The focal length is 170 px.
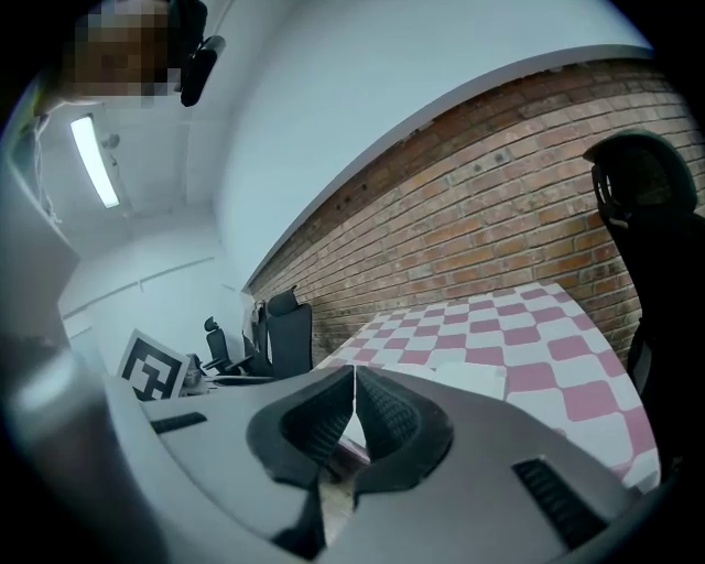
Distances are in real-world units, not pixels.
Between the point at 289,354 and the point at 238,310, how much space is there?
6.363ft

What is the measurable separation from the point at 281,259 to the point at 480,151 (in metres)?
1.513

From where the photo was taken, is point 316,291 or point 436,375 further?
point 316,291

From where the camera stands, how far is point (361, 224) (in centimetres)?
80.0

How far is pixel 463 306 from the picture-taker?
0.547m

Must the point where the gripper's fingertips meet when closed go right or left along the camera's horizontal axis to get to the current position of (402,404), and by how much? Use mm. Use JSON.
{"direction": "right", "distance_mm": 29}

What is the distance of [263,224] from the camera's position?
1166 mm

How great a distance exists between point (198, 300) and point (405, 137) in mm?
3084

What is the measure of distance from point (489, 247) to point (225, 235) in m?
2.937

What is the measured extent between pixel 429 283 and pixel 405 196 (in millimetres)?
379

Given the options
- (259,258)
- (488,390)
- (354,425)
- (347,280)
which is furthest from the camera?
(259,258)

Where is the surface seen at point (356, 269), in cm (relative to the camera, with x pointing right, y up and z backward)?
(1.5, 7.4, -91.5)

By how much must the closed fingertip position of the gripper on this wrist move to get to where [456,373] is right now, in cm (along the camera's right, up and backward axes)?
(21.1, -12.8, -17.0)

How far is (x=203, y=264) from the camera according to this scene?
2.129 metres

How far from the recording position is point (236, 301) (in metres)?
2.352

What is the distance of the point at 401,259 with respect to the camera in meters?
0.729

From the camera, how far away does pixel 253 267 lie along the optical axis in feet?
5.197

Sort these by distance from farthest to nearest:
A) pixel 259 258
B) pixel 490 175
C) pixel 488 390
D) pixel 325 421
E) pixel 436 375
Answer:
pixel 259 258 > pixel 490 175 > pixel 436 375 > pixel 488 390 > pixel 325 421

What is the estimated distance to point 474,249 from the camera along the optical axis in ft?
1.732

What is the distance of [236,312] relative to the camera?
2.317 metres

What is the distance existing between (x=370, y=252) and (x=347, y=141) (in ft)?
1.667

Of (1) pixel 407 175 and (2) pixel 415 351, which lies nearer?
(2) pixel 415 351

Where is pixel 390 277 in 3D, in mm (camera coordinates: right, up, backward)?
(178, 28, -794)

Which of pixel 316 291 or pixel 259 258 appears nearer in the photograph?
pixel 316 291

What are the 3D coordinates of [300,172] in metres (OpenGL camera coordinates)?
(-0.280, 0.579, -0.758)

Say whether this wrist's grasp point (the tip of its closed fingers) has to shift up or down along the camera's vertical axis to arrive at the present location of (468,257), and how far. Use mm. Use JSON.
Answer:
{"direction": "up", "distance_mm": 149}

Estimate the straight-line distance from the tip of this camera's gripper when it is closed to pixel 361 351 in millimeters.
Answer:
495
